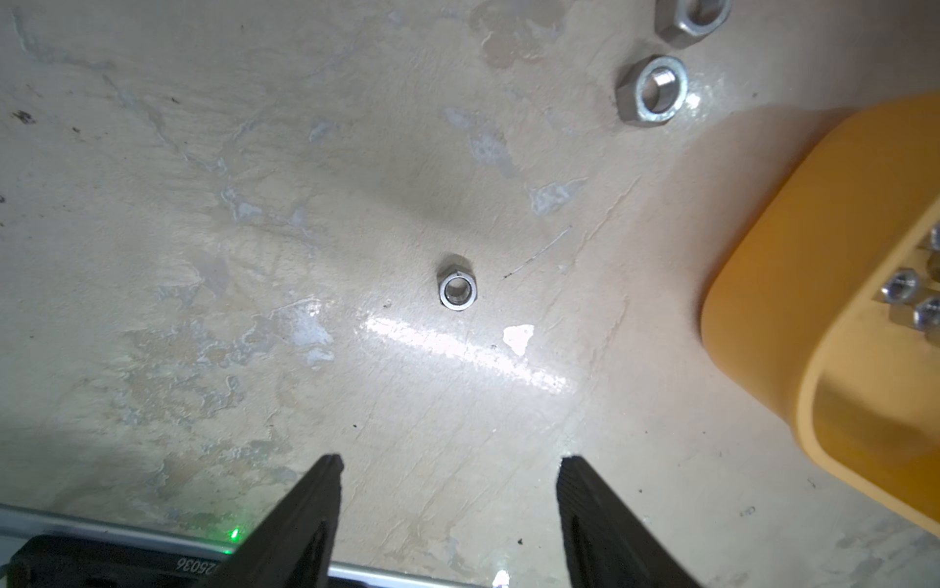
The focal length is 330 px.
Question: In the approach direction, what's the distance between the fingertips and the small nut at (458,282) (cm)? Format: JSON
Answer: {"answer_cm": 8.4}

